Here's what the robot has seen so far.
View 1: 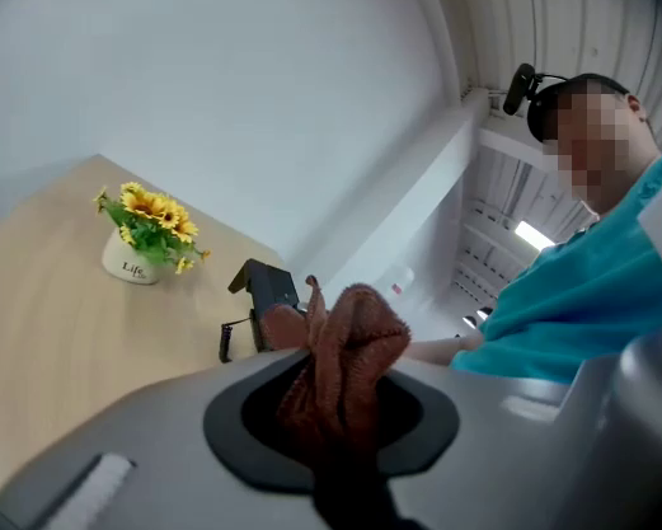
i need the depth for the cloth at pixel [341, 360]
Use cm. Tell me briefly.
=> Estimated at 8 cm.
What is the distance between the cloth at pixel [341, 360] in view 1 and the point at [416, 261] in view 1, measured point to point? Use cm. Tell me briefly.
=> About 283 cm apart.
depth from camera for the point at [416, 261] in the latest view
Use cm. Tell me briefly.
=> Somewhere near 264 cm.
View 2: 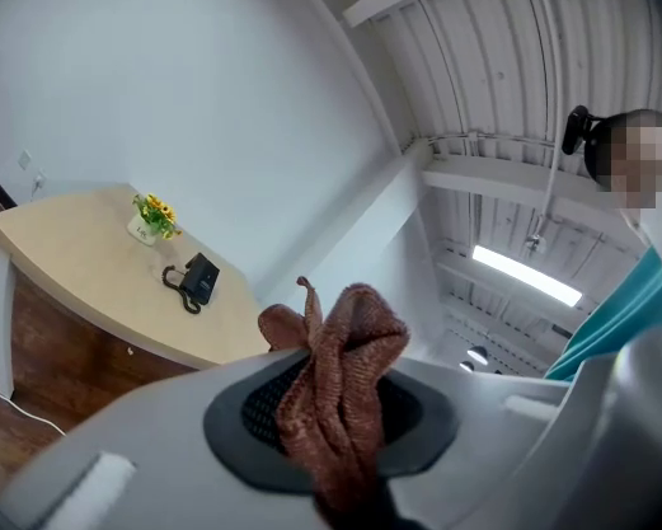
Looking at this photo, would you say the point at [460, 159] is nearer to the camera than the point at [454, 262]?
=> yes
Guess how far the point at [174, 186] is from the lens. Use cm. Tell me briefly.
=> Approximately 88 cm.
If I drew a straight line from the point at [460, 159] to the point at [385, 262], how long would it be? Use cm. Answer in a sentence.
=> I get 143 cm.
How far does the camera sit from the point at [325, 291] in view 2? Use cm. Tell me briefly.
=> About 160 cm from the camera.
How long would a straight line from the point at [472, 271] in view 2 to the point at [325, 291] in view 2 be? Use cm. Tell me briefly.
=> Estimated: 264 cm.
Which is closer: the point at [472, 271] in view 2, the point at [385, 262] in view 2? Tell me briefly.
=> Should be the point at [385, 262] in view 2.
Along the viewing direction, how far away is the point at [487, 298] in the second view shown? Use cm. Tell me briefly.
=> Depth: 317 cm.
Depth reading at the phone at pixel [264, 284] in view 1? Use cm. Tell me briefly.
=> 37 cm, roughly.
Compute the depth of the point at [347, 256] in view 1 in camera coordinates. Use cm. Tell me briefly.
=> Looks like 123 cm.
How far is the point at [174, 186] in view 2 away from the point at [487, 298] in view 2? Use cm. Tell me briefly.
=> Roughly 470 cm in a straight line.
